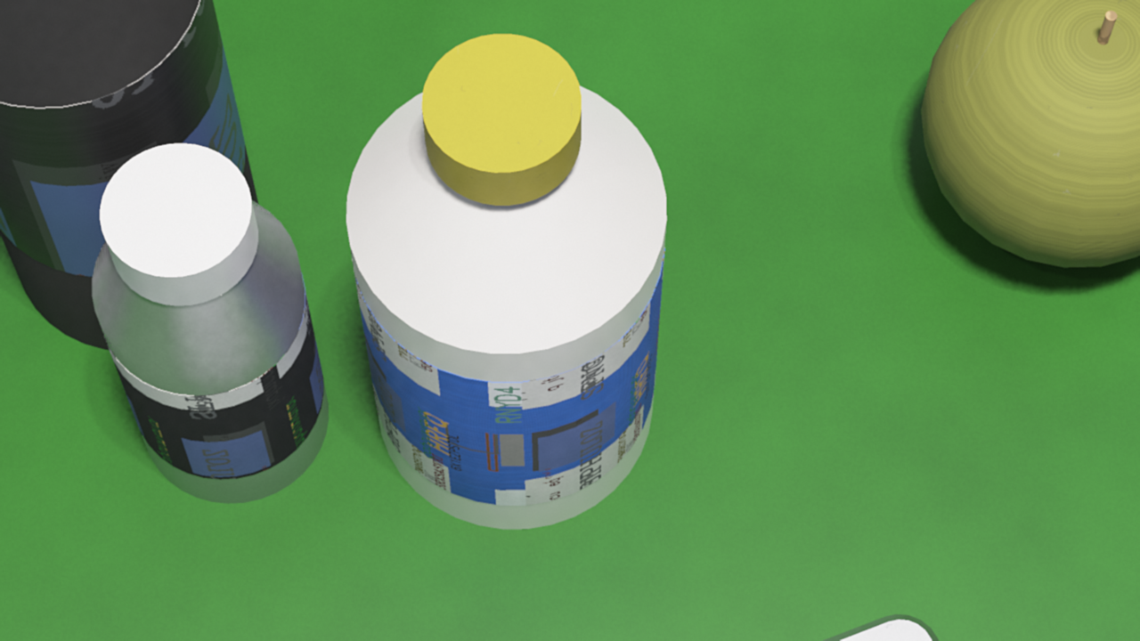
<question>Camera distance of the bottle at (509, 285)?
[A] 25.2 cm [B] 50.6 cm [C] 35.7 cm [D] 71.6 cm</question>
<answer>B</answer>
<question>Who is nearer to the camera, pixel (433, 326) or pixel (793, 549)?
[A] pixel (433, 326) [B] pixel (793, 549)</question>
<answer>A</answer>
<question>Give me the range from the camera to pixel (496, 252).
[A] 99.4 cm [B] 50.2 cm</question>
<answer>B</answer>
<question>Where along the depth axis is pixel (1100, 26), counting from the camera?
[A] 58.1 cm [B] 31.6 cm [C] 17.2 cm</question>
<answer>A</answer>
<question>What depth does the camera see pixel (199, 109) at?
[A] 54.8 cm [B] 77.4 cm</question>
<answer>A</answer>
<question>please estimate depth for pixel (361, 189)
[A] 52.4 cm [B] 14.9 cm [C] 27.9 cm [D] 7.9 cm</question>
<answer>A</answer>
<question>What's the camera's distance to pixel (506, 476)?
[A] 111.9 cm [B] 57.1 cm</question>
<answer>B</answer>
